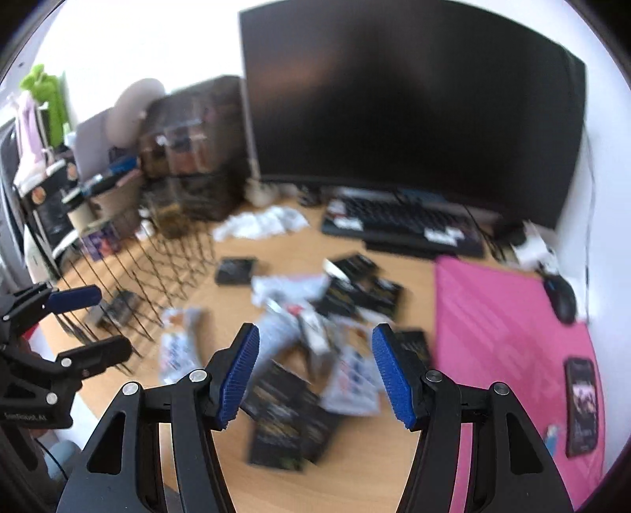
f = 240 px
Distance to the spot at column 114, row 248 exceeds distance to the spot at column 396, row 328 by how much?
Options: 18 centimetres | 36 centimetres | 71 centimetres
=> 18 centimetres
Judging from the image, how far is the spot at column 380, row 409 from the spot at column 421, row 237?
Options: 16 centimetres | 30 centimetres
=> 30 centimetres
How far does the spot at column 421, row 237 lie from the point of view of this shot?
Options: 41 centimetres | 20 centimetres
=> 41 centimetres
What distance is the spot at column 241, row 251 from the camera at?
Options: 44 centimetres | 64 centimetres | 31 centimetres | 21 centimetres
=> 44 centimetres
From the camera's point of view, is the spot at column 366, row 406 more than 50 centimetres away?
Options: Yes | No
=> No
Work out whether the spot at column 268, row 131 or the spot at column 380, row 409 is the more distant one.
Options: the spot at column 380, row 409 | the spot at column 268, row 131
=> the spot at column 268, row 131
In the actual world, the spot at column 241, row 251 is how far from the spot at column 268, row 131?
Options: 22 centimetres | 5 centimetres | 11 centimetres | 2 centimetres
=> 22 centimetres
How far would I have to move to get from the spot at column 114, row 248 to the spot at column 396, row 328 in a straight line?
Options: 146 centimetres | 67 centimetres
=> 67 centimetres
